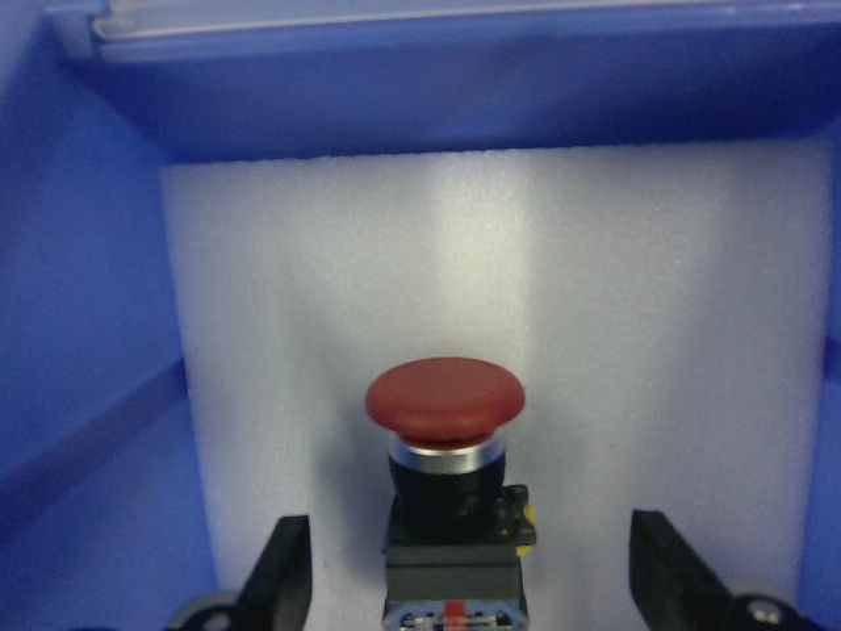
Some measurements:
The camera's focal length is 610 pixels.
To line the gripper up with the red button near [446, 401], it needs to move 6 mm left.
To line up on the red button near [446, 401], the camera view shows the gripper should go up.
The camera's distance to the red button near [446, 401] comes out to 146 mm.
